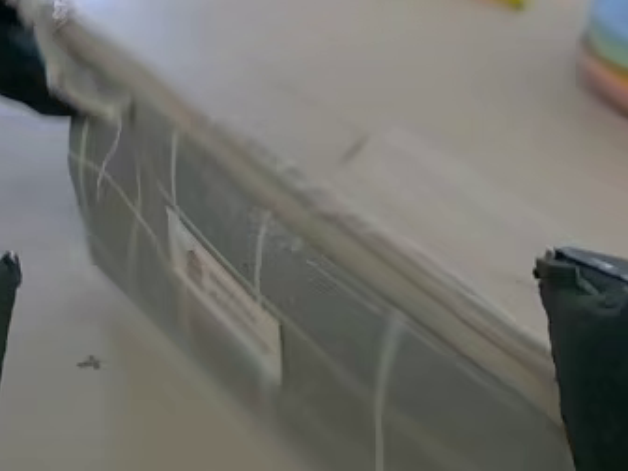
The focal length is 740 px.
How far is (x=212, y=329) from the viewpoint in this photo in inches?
10.28

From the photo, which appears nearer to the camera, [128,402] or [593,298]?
[593,298]

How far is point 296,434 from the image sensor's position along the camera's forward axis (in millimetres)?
254

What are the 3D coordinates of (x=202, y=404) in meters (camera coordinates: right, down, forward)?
(-0.040, 0.060, 0.263)

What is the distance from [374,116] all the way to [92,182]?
22.9 centimetres

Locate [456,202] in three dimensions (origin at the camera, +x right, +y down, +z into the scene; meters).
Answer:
(0.071, -0.017, 0.386)

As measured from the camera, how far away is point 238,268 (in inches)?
8.83

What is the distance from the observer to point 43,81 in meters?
0.254

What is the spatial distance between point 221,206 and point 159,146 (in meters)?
0.031

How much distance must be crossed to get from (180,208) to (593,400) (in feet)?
0.534

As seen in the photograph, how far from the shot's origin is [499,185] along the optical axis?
402mm

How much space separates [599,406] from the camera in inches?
3.50

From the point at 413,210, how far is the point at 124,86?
7.47 inches

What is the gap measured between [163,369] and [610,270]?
0.210 metres

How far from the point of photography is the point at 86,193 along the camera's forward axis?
0.280 meters

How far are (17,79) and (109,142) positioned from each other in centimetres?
4.9

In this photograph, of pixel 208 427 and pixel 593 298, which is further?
pixel 208 427

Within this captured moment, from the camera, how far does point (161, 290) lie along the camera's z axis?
10.81 inches

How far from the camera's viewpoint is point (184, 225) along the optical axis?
0.769ft

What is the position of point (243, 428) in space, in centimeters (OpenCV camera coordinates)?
(-2.4, 6.6, 25.5)
